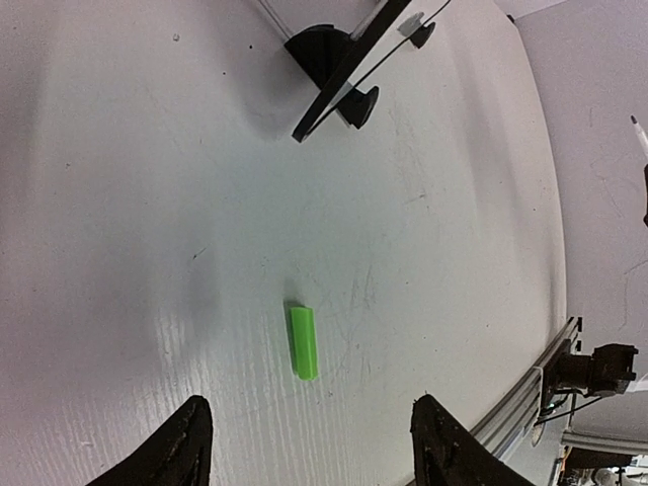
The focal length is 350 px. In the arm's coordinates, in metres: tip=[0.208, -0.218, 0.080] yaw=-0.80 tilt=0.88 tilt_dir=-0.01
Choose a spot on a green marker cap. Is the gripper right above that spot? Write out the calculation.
Green marker cap: at (304, 342)
Spot straight below the gripper: (208, 360)
Gap right in the picture ≈ 0.052 m
Gap up in the picture ≈ 0.006 m
Picture right, in the arm's axes = (cos(yaw), sin(yaw)) = (cos(-0.80), sin(-0.80)) = (0.697, -0.717)
Picture up, in the arm's axes = (-sin(yaw), cos(yaw)) = (0.717, 0.697)
Move = gap right × picture right + gap up × picture up = 0.052 × (0.697, -0.717) + 0.006 × (0.717, 0.697) = (0.041, -0.033) m
New position = tip + move = (0.208, -0.218) + (0.041, -0.033) = (0.249, -0.251) m
Length of the move = √(0.041² + (-0.033)²) = 0.053 m
Lined up (within 0.02 m)? 0.053 ≥ 0.02, so no
